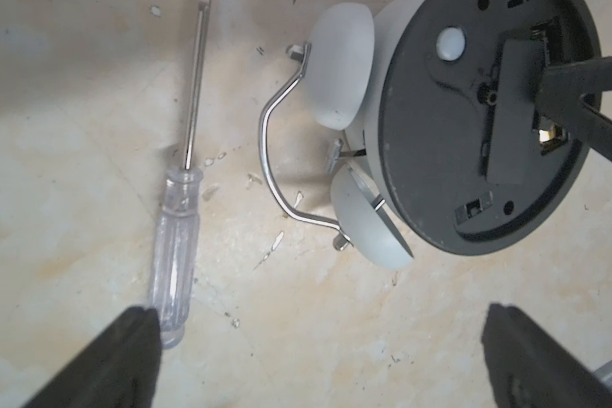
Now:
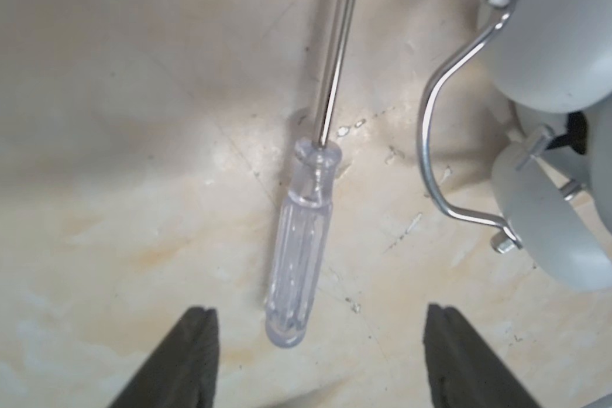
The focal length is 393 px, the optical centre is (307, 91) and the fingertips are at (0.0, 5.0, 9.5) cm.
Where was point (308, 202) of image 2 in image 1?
[177, 213]
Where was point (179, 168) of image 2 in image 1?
[77, 191]
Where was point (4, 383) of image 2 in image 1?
out of view
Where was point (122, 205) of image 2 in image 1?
[28, 221]
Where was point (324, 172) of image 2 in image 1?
[189, 187]
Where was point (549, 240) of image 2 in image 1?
[362, 231]
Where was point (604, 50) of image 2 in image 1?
[346, 81]
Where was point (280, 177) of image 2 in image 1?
[159, 198]
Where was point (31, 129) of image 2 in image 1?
out of view
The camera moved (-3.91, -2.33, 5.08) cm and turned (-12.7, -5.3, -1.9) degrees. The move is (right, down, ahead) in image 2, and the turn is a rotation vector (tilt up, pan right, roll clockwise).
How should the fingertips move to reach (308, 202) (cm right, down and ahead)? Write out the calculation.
Same point in image 1: (177, 213)
Lens distortion: small
Without the rotation = (177, 213) rotated by (12.7, 5.3, 1.9) degrees = (218, 117)
Shift in x = 218 - 308 = -90 px
Pixels from centre = 218 - 307 = -89 px
Depth = (focal length * move right - pixels from centre * move ahead) / shift = (393 * (-3.91) - (-89) * 5.08) / (-90) = (-1536.63 - (-452.12)) / (-90) = -1084.51 / (-90) = 12.1 cm
Right of the camera ≈ 0.0 cm
Down from the camera ≈ 3.2 cm
From the fingertips = (right, down, depth) - fingertips = (0.0, 3.2, 12.1) - (0.0, 5.0, 9.5) = (0.0, -1.8, 2.6) cm
Between the fingers? no
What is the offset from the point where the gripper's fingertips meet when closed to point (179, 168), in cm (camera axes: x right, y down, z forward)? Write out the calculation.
Same point in image 1: (77, 191)
Lens distortion: small
Without the rotation = (77, 191) rotated by (12.7, 5.3, 1.9) degrees = (127, 93)
Shift in y = 93 - 168 = -75 px
Pixels from centre = 93 - 91 = 2 px
Depth = (focal length * move down - pixels from centre * move ahead) / shift = (393 * (-2.33) - 2 * 5.08) / (-75) = (-915.69 - 10.16) / (-75) = -925.85 / (-75) = 12.3 cm
Right of the camera = (x - centre x) * depth / focal length = (179 - 307) * 12.3 / 393 = -4.0 cm
Down from the camera = (y - centre y) * depth / focal length = (168 - 91) * 12.3 / 393 = 2.4 cm
From the fingertips = (right, down, depth) - fingertips = (-4.0, 2.4, 12.3) - (0.0, 5.0, 9.5) = (-4.0, -2.6, 2.8) cm
Between the fingers? no
